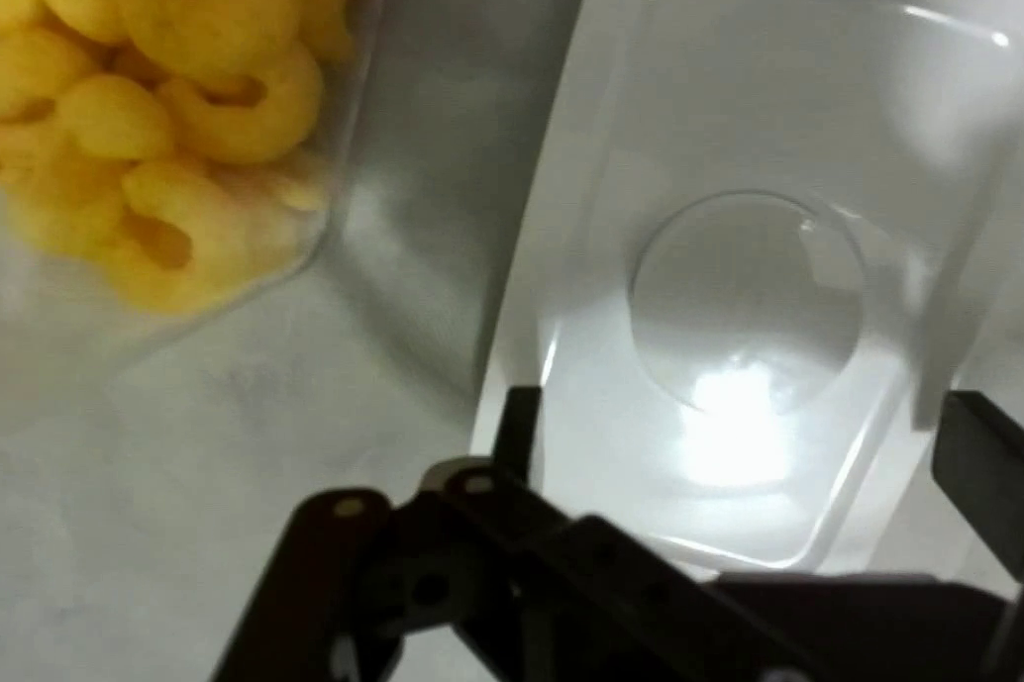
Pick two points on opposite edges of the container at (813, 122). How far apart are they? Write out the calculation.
True size ~ 12.3 cm
Opposite edges: (535, 181), (990, 303)
Apparent size = sqrt((990 - 535)**2 + (303 - 181)**2) = 471 px
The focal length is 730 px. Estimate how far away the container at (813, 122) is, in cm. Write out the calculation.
Depth = focal length * true size / apparent size = 730 * 12.3 / 471 = 19.1 cm
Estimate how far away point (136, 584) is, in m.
0.249
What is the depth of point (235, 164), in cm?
17.0
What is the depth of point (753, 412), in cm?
20.1
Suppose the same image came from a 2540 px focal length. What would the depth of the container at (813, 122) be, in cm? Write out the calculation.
Depth = focal length * true size / apparent size = 2540 * 12.3 / 471 = 66.3 cm
